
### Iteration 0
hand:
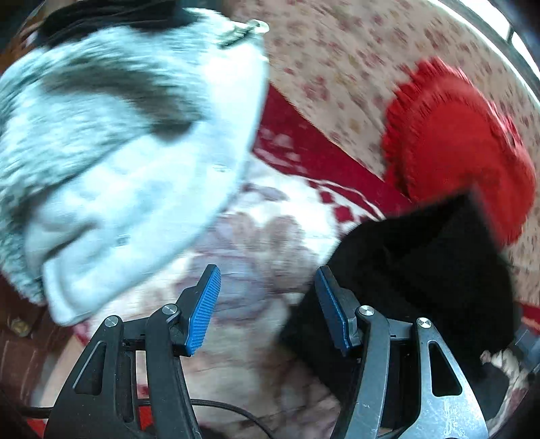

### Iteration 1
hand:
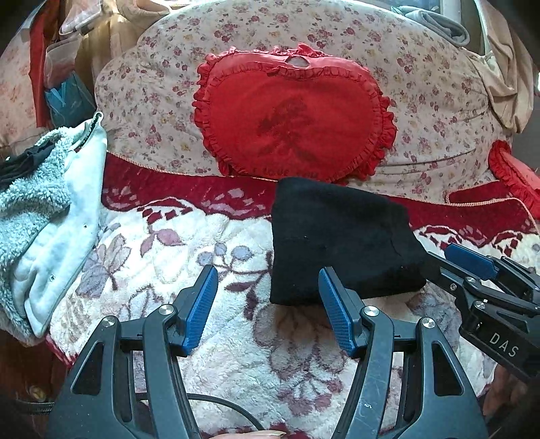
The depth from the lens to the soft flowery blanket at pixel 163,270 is 25 centimetres.
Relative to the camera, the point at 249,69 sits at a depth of 31 centimetres.
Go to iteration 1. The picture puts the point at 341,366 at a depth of 17 centimetres.
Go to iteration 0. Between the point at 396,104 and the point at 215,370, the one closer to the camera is the point at 215,370.
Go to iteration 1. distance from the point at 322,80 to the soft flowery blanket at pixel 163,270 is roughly 40 centimetres
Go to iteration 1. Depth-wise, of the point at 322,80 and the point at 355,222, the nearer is the point at 355,222.
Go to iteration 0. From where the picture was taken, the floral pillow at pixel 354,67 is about 33 centimetres away.
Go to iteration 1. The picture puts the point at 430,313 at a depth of 20 centimetres.
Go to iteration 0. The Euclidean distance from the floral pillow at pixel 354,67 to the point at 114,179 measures 48 centimetres.
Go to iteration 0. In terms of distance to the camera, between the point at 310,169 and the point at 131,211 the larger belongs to the point at 310,169.
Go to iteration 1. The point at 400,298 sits 22 centimetres from the camera.
